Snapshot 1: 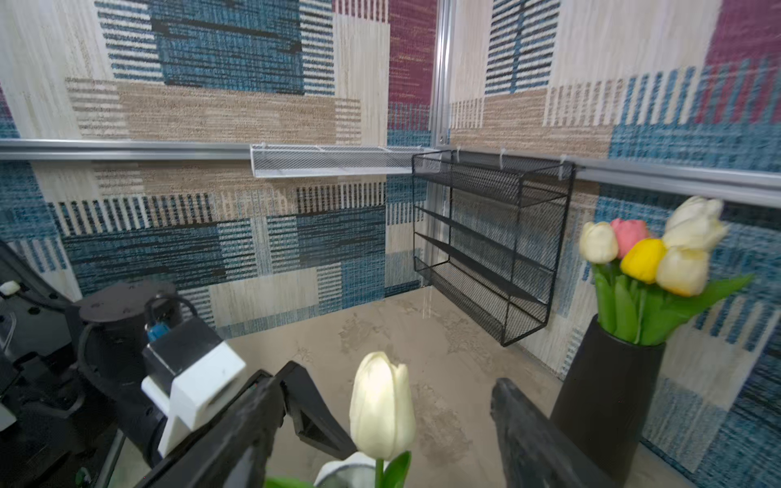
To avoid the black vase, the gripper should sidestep left.
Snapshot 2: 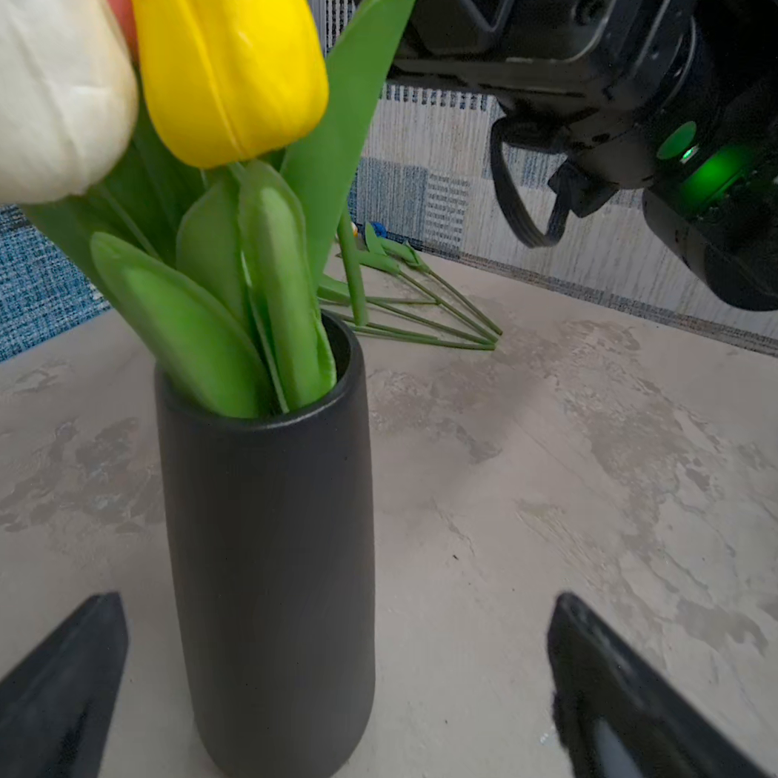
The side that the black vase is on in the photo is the left.
